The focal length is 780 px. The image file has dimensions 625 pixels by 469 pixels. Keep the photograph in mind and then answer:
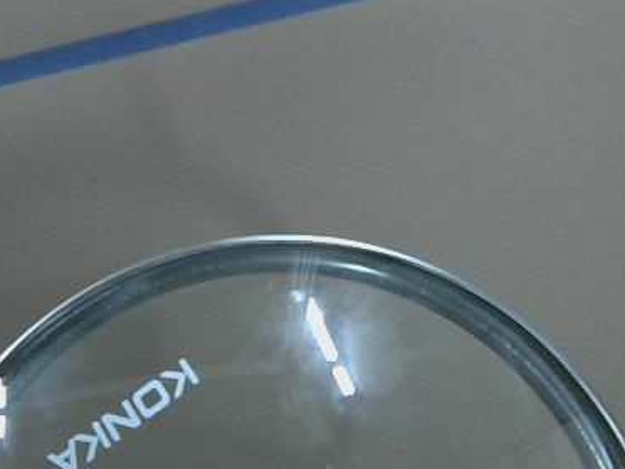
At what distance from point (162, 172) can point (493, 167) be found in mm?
120

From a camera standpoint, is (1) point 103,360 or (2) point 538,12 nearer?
(1) point 103,360

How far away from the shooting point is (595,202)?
0.953ft

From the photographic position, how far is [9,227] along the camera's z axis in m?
0.28

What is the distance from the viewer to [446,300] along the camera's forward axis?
0.20 meters

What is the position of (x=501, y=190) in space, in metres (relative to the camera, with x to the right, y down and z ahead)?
(0.068, -0.016, 0.289)

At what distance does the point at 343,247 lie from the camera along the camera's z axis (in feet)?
0.65

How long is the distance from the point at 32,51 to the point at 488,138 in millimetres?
171

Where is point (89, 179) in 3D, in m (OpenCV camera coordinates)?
(-0.082, -0.021, 0.284)

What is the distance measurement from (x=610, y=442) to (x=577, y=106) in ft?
0.46

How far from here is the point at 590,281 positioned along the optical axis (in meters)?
0.29

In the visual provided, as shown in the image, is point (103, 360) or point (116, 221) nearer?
point (103, 360)

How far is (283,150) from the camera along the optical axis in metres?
0.29

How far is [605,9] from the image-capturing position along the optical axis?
0.29 metres

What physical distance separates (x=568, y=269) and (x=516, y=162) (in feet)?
0.14

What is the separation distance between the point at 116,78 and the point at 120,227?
0.182 feet

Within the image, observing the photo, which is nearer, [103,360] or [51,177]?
[103,360]

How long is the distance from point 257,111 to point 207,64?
0.084 ft

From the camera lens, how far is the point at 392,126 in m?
0.29

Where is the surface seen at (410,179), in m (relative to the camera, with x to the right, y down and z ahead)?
(0.035, -0.020, 0.288)

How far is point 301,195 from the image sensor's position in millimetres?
286
